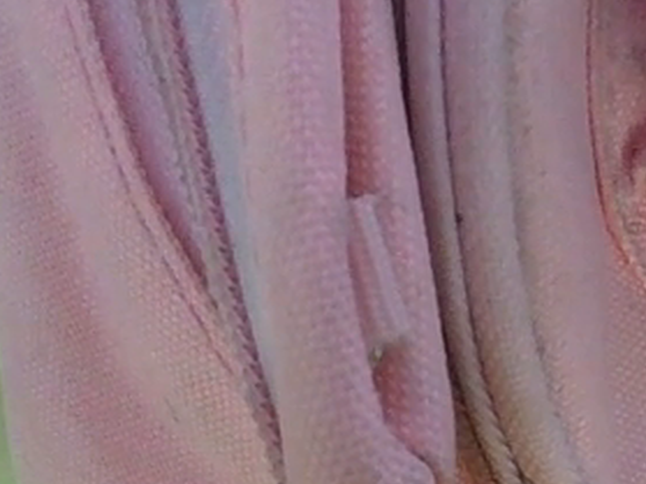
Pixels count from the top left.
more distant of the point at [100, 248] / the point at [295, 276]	The point at [100, 248]
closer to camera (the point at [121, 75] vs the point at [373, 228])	The point at [373, 228]
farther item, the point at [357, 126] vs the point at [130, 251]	The point at [130, 251]
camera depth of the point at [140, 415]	4 in
